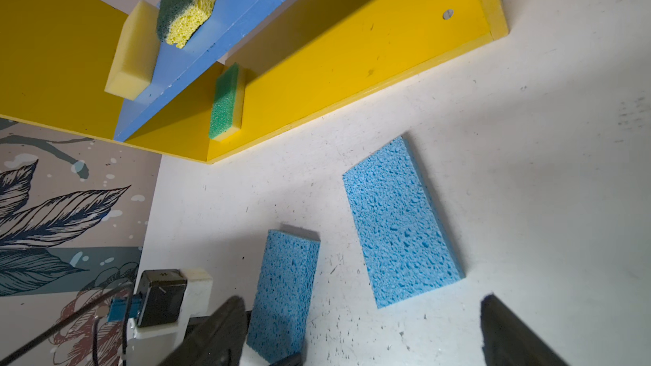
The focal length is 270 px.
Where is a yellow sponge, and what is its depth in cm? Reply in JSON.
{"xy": [130, 76], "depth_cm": 30.9}
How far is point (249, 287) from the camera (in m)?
0.35
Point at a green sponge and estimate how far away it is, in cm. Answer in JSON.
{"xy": [230, 83], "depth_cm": 44.7}
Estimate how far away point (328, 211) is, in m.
0.29
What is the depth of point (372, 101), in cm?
29.2
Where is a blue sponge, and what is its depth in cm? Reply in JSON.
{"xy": [413, 264], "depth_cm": 20.9}
